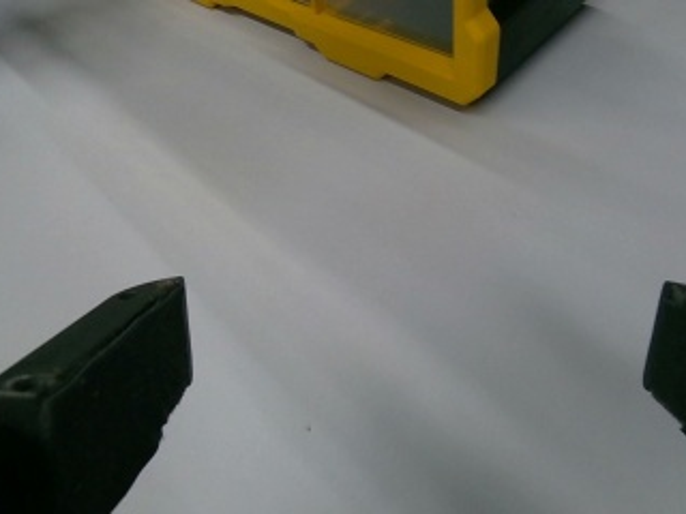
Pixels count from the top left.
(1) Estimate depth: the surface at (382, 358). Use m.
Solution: 0.194 metres.
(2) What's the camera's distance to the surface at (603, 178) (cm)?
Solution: 22.5 centimetres.
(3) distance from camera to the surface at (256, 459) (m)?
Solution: 0.181 metres.
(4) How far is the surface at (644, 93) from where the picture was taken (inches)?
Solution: 10.0 inches.
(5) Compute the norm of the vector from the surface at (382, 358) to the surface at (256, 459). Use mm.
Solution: 63 millimetres.
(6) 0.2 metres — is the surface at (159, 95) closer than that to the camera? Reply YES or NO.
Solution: NO.
